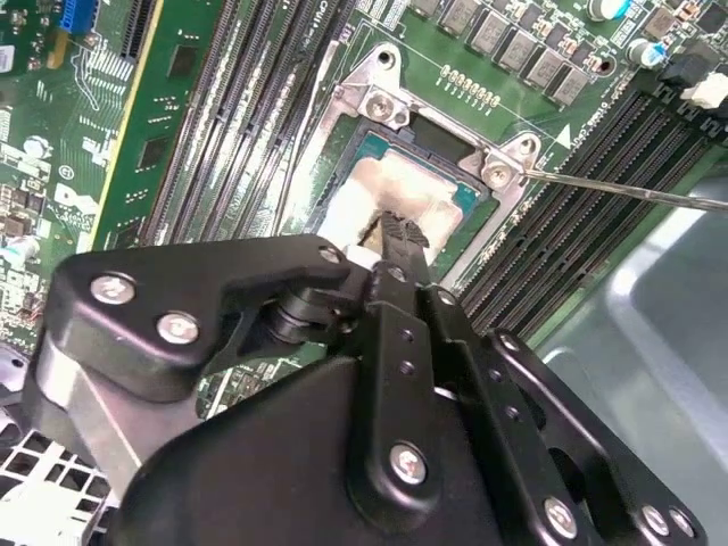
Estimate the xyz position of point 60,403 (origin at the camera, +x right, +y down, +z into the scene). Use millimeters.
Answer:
(-47, 21, 70)

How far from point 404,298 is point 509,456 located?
50 millimetres

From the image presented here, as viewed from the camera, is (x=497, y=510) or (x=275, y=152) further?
(x=275, y=152)

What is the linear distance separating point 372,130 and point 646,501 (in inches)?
4.80

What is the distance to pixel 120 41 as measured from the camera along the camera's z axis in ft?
0.456

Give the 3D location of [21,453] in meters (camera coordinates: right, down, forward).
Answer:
(-0.178, 0.095, 0.233)

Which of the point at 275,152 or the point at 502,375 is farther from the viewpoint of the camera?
the point at 275,152

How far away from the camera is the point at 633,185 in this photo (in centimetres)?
15.7

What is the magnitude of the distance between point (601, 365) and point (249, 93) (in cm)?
15.8

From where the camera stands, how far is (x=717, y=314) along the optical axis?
13.9 cm

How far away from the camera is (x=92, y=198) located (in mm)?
166

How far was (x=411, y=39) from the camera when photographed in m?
0.137

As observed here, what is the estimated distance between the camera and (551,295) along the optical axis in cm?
18.4

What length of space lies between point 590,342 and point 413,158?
0.102 metres

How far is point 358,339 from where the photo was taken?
9.6cm

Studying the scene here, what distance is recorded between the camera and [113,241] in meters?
0.147

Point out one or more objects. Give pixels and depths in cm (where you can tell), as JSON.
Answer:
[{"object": "lever", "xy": [637, 192]}, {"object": "cpu", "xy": [407, 188], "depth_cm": 15.4}]
